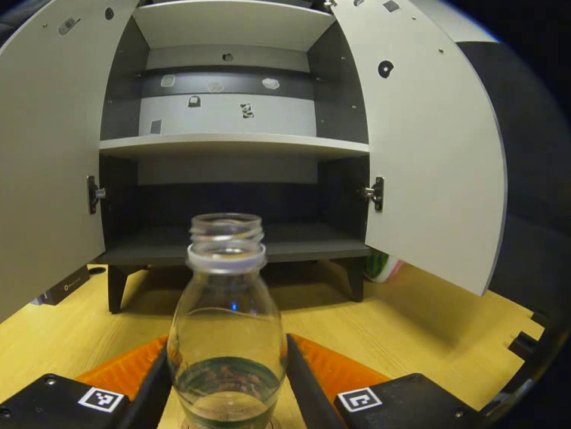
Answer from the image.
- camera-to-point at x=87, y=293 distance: 0.358 meters
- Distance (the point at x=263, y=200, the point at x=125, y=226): 0.348 meters
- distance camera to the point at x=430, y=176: 0.287 meters
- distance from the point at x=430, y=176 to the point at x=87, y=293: 0.667 meters
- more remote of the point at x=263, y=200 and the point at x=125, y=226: the point at x=263, y=200
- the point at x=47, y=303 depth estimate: 0.271 meters
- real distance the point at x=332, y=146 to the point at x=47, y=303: 0.645 meters
